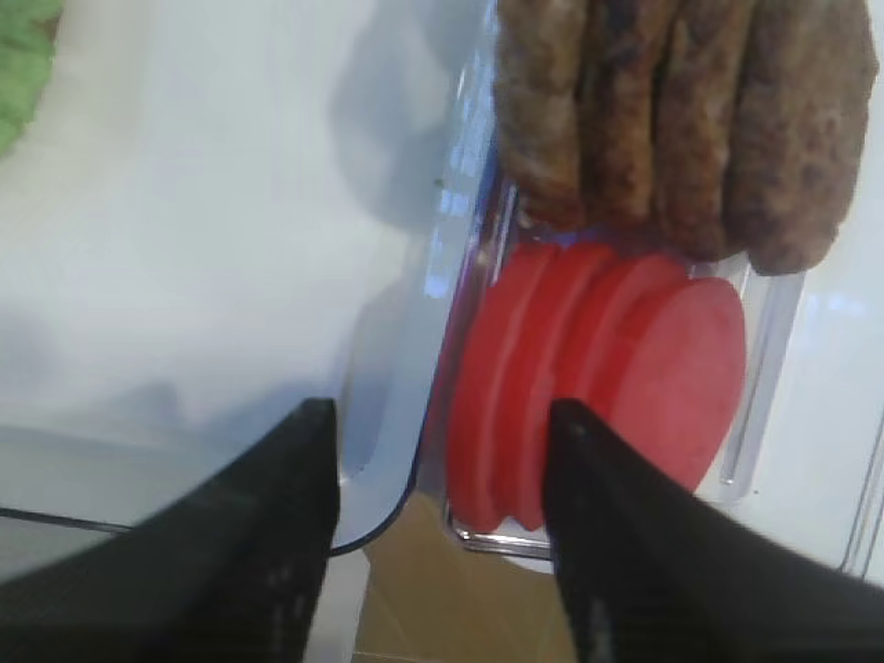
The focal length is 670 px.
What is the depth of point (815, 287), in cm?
24.8
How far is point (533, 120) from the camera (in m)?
0.142
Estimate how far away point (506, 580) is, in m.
0.249
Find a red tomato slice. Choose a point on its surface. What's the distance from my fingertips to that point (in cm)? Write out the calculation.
Where the fingertips would meet: pixel (443, 448), depth ≈ 12.2 cm
Red tomato slice: pixel (492, 339), depth ≈ 16.5 cm
Forward = object depth - fingertip depth = 16.5 - 12.2 = 4.3 cm
Right of the fingertips ≈ 1.2 cm
Down from the fingertips ≈ -1.8 cm
Straight-line distance = √(forward² + right² + down²) = √(4.3² + 1.2² + (-1.8)²) = 4.8 cm
